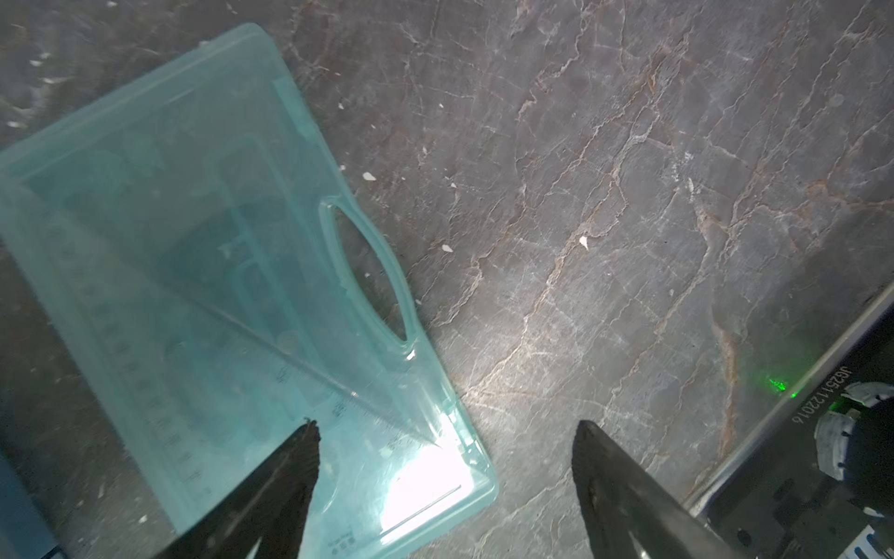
distance from fingertips to the triangle ruler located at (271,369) in mm? A rough figure will do. Format: JSON
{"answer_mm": 121}
